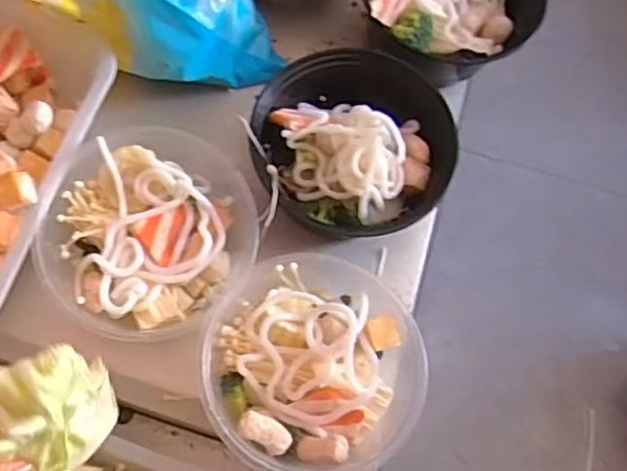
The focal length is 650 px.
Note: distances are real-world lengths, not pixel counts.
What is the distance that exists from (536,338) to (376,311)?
115.5 centimetres

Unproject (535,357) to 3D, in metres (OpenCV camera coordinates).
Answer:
(0.501, 0.278, 1.523)

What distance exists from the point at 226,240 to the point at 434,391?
3.525 feet

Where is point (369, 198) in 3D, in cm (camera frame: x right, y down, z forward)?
(4.3, -2.9, 51.6)

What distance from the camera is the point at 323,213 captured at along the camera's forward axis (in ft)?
1.77

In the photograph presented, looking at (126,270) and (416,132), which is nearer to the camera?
(126,270)

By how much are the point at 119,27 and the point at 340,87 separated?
0.20 meters

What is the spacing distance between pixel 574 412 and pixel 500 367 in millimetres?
175

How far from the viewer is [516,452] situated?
1.44m

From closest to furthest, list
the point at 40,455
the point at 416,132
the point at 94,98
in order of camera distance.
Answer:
the point at 40,455 < the point at 94,98 < the point at 416,132

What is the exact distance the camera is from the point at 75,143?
0.50 meters

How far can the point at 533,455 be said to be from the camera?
1.44 m

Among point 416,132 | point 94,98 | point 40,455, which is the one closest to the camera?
point 40,455

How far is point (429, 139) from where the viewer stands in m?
0.56

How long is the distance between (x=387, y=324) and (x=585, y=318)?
1282mm

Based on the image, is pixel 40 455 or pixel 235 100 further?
pixel 235 100

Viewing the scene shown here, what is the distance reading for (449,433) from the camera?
1.46 meters

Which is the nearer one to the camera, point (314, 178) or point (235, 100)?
point (314, 178)

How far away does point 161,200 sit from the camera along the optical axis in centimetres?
50.5

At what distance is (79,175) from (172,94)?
0.15 m

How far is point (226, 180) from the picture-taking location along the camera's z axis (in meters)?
0.52

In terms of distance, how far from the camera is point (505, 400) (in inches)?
58.76

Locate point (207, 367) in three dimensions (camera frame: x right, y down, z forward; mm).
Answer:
(-74, 92, 444)
